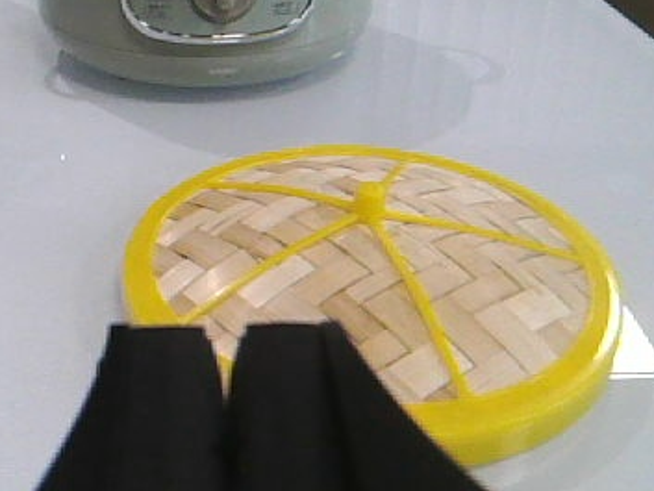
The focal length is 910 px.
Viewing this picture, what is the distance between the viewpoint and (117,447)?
0.299 feet

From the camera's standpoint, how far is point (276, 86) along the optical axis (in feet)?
2.072

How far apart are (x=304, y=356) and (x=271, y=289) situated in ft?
0.880

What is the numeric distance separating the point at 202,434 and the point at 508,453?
0.906ft

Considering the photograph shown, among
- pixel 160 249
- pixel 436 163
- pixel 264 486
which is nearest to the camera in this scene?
pixel 264 486

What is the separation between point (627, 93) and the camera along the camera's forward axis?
2.159 ft

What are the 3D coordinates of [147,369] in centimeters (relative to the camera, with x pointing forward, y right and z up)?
(10.4, -2.0, -1.4)

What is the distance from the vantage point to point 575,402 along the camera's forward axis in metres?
0.365

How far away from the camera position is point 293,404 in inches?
4.03

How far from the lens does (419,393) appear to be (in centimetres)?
34.9

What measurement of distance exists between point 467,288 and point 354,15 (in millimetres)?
293

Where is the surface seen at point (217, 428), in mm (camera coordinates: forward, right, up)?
(99, -12, -19)

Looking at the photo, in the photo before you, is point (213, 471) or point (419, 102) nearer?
point (213, 471)

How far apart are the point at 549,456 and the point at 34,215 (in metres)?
0.275

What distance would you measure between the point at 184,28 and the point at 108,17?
53 mm

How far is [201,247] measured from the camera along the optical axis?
408 millimetres

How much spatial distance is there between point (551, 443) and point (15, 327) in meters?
0.224

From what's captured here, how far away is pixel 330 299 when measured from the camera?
375 mm

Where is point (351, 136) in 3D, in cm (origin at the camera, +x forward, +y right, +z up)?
(57.5, 1.5, 6.9)

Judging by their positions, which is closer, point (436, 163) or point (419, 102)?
point (436, 163)

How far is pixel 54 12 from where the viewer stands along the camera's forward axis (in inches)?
23.25

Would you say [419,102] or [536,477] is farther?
[419,102]

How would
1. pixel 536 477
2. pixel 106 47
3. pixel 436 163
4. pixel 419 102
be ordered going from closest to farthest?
pixel 536 477 < pixel 436 163 < pixel 106 47 < pixel 419 102
